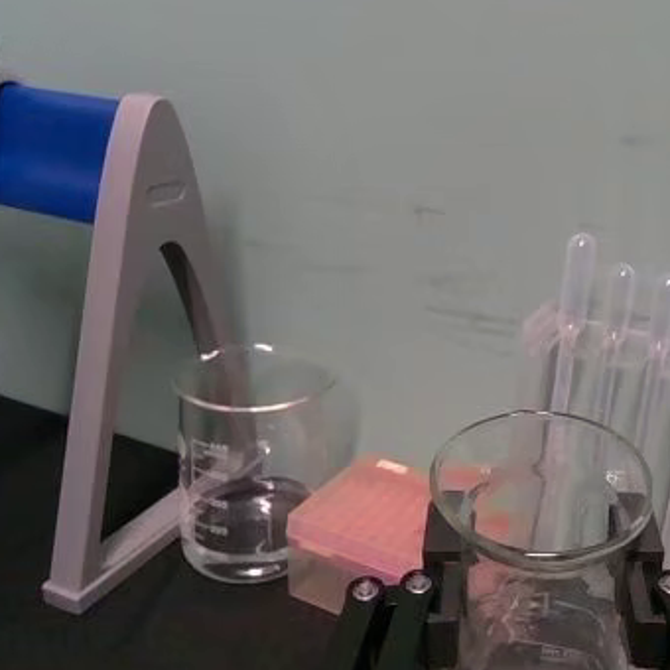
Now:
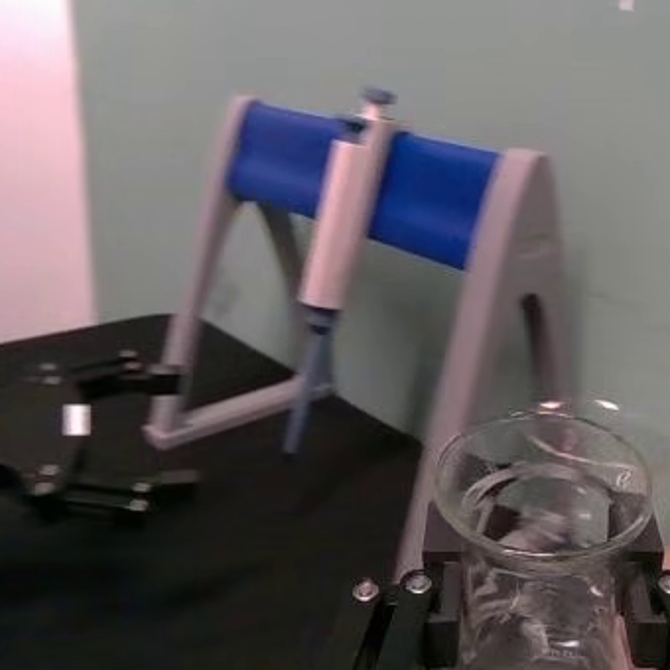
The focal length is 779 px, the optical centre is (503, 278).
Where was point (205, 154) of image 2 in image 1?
out of view
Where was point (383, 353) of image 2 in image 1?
[28, 333]
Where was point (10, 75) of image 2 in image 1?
out of view
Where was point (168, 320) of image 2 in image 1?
out of view
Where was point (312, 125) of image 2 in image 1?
out of view
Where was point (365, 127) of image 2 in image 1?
out of view
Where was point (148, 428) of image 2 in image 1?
out of view
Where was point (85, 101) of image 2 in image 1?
out of view
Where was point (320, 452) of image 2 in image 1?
out of view
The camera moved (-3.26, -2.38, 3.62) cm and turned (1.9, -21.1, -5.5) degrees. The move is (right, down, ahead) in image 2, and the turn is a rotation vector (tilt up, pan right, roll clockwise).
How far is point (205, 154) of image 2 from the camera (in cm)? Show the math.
Same point in image 1: out of view, so can't triangulate
Estimated depth ≈ 81.9 cm
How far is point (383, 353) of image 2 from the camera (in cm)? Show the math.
Same point in image 1: (28, 333)
Lens distortion: small
With the camera's turn undone = (28, 333) rotated by (-1.9, 21.1, 5.5) degrees = (357, 323)
Parallax in y = 323 - 353 = -30 px
Pixels from centre = 323 - 278 = 45 px
Depth = (focal length · move down - pixels from centre · move ahead) / parallax = (779 · (-2.38) - 45 · 3.62) / (-30) = (-1854.02 - 162.9) / (-30) = -2016.92 / (-30) = 67.2 cm
